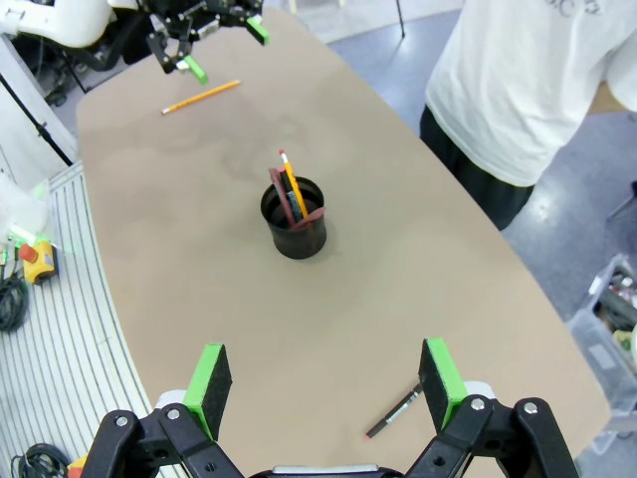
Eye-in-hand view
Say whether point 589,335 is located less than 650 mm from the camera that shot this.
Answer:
no
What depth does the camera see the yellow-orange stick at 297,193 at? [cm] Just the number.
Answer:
46.9
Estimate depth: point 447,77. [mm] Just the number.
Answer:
672
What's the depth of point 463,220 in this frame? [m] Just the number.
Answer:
0.547
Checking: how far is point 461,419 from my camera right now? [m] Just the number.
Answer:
0.086
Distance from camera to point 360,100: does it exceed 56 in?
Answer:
no
